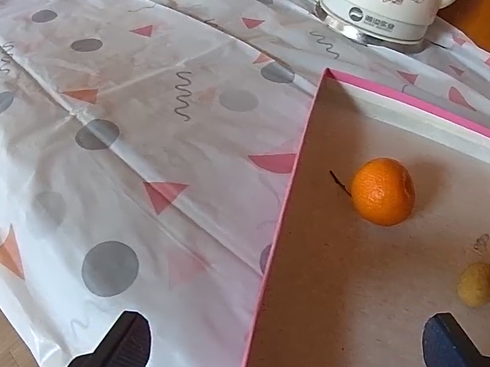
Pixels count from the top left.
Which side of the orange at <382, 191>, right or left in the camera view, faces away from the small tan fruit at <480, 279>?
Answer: left
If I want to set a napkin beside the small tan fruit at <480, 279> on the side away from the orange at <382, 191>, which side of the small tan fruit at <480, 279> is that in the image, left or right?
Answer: right
